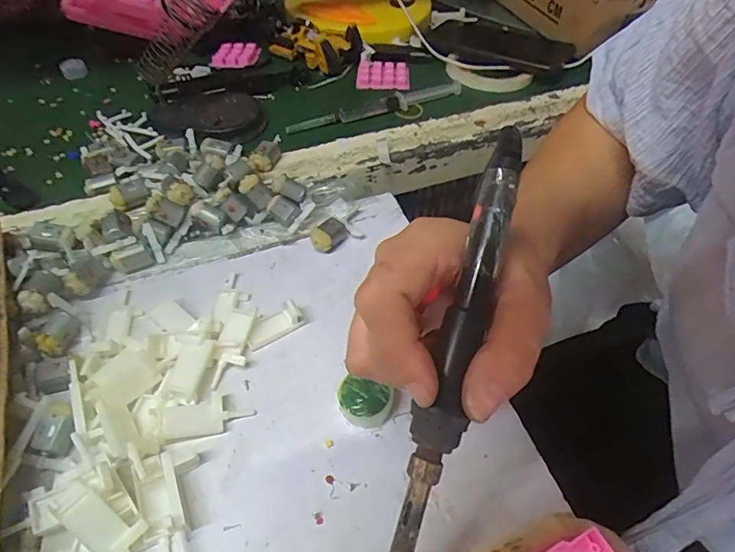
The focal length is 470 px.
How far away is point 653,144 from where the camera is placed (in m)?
0.292

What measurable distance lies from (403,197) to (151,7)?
15.68 inches

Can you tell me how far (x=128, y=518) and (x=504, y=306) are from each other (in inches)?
8.64

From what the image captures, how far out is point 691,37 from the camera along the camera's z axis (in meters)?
0.247

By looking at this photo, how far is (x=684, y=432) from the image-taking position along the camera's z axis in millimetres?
293

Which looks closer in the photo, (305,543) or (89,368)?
(305,543)

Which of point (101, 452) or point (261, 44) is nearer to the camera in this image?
point (101, 452)

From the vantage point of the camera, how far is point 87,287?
13.34 inches

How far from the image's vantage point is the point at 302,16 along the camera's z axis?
0.571 m

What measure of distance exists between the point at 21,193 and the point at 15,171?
0.036 meters

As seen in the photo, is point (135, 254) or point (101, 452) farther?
point (135, 254)

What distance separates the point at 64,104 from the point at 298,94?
24.3cm

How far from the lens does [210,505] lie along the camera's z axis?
262 mm

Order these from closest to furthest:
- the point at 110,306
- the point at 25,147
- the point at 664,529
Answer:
the point at 664,529, the point at 110,306, the point at 25,147

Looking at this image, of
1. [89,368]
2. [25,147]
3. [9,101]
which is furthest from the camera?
[9,101]

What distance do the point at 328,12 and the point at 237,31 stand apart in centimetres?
11.7

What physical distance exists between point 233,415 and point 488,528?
16.0 centimetres

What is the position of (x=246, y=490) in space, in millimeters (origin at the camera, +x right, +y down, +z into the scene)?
(-68, 120, 266)

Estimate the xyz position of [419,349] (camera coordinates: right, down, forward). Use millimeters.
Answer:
(19, 27, 171)

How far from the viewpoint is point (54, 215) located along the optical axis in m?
0.383

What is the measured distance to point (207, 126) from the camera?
46.1 centimetres

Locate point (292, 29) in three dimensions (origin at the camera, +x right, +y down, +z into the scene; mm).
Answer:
(-91, -301, 580)

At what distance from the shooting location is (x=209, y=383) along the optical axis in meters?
0.305
